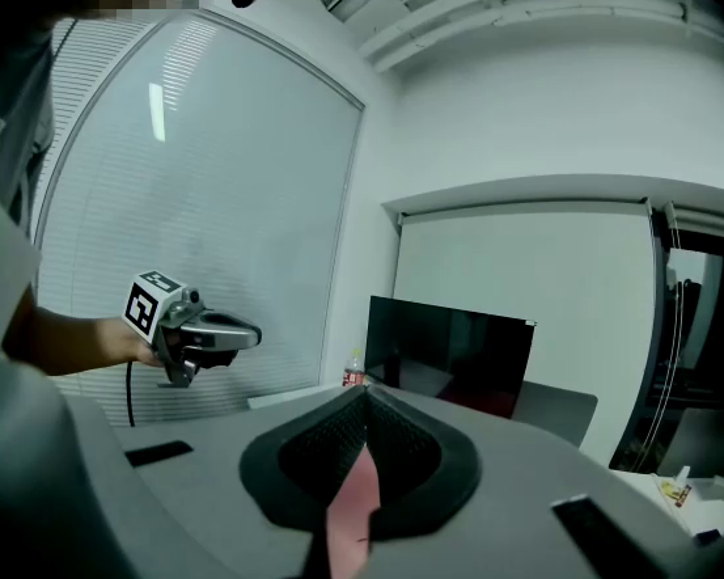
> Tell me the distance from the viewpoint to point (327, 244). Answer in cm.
approximately 93 cm
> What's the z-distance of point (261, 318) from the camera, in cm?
approximately 73 cm
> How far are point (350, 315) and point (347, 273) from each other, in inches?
approximately 9 in
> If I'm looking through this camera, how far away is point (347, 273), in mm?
approximately 1010 mm
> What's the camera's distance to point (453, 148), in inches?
approximately 34 in
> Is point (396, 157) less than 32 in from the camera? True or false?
false
